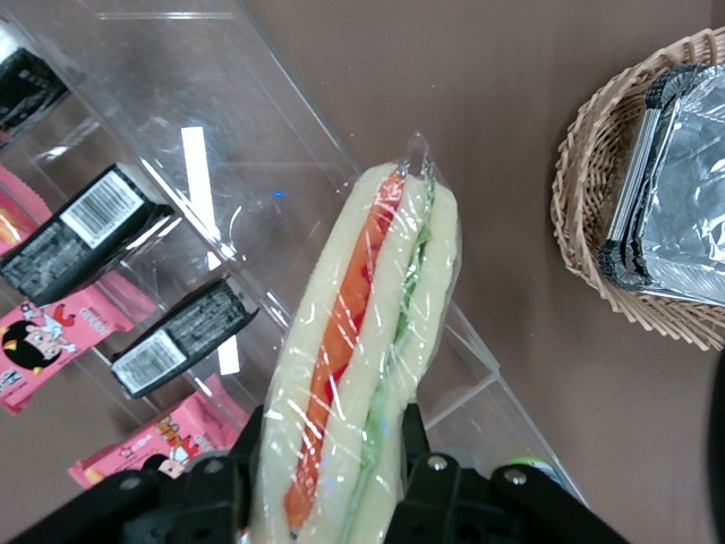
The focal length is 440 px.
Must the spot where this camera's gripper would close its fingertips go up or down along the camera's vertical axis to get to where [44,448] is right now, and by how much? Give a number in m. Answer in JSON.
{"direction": "down", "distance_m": 0.094}

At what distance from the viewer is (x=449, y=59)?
13.35 inches

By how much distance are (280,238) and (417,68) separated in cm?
17.1

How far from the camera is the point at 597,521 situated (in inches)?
3.34

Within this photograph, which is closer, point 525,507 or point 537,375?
point 525,507

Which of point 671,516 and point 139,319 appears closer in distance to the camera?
point 139,319

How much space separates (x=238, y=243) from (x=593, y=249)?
0.966ft

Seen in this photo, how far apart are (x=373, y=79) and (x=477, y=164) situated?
108mm

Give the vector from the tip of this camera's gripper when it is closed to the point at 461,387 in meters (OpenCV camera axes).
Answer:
(0.096, 0.052, 0.246)

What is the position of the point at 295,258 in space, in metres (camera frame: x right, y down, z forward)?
(-0.059, -0.011, 0.354)

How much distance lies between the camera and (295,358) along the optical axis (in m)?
0.14

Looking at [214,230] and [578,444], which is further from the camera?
[578,444]

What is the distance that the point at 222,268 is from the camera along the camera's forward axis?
348mm

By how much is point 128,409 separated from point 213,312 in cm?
21.8

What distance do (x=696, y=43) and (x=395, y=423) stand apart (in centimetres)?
33.8

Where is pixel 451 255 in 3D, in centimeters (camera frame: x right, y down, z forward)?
(3.0, -0.6, 15.9)

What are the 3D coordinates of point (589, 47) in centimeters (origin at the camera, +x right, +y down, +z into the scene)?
(18.1, -18.4, 35.2)

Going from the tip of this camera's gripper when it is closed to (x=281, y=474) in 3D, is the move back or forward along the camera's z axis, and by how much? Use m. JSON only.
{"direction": "back", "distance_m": 0.033}

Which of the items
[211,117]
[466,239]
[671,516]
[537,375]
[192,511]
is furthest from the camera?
[671,516]

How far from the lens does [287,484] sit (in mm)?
121

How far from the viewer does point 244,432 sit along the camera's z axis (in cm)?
12.8

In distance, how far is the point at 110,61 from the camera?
1.006 ft

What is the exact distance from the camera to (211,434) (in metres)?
0.31

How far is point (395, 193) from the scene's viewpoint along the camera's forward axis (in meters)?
0.16

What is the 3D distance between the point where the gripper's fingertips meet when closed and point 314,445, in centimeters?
3.0

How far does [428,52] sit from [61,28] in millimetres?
261

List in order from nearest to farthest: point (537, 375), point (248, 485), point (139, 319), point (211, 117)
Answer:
point (248, 485) → point (139, 319) → point (211, 117) → point (537, 375)
